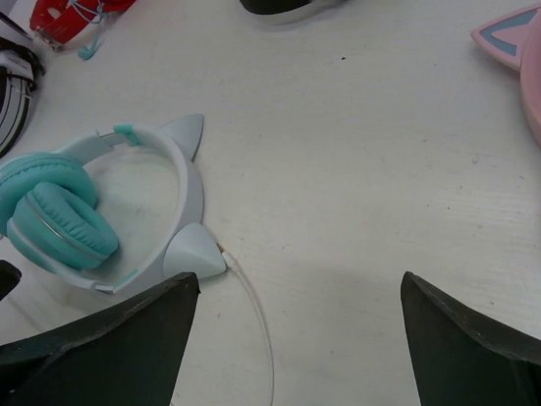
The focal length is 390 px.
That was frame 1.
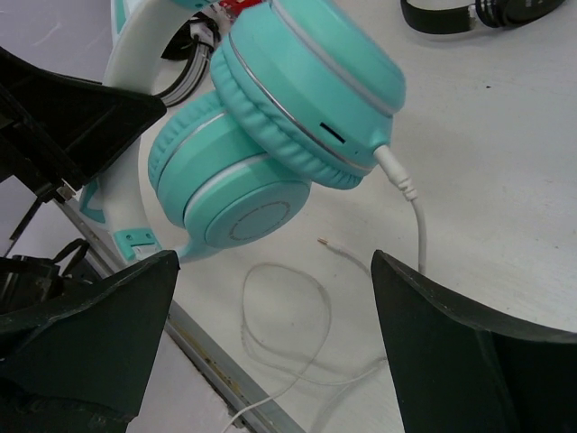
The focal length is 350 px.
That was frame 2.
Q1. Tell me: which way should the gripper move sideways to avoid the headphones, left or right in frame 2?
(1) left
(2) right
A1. 1

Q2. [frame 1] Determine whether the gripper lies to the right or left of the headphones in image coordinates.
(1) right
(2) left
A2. 1

